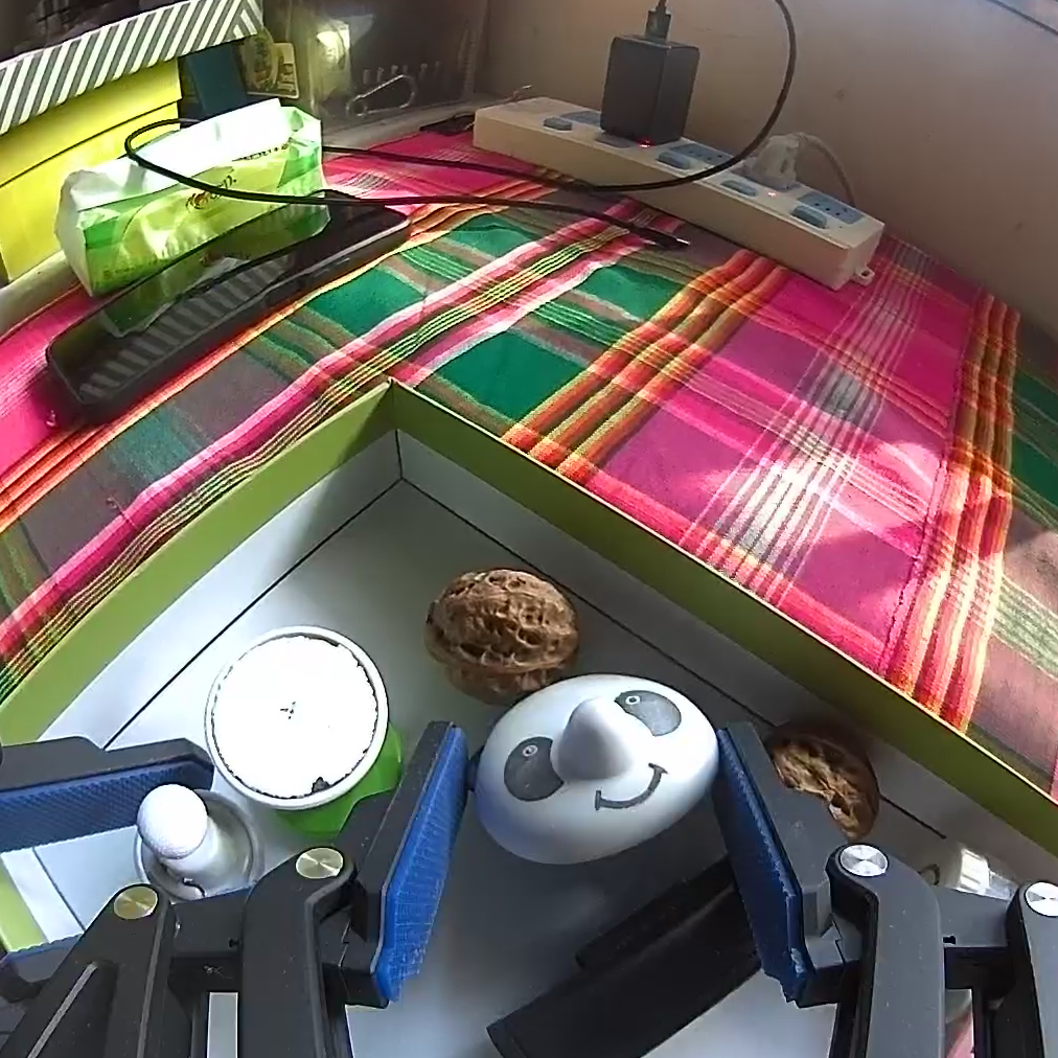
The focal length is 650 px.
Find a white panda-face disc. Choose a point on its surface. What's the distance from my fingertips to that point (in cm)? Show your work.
Where the fingertips would meet: at (588, 754), depth ≈ 12.9 cm
White panda-face disc: at (596, 760), depth ≈ 10.1 cm
Forward = object depth − fingertip depth = 10.1 − 12.9 = -2.8 cm
Right of the fingertips ≈ 0.1 cm
Down from the fingertips ≈ -0.7 cm
Total distance = √(forward² + right² + down²) = √((-2.8)² + 0.1² + (-0.7)²) = 2.9 cm
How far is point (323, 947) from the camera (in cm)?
6.5
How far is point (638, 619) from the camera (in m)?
0.14
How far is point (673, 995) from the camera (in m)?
0.09
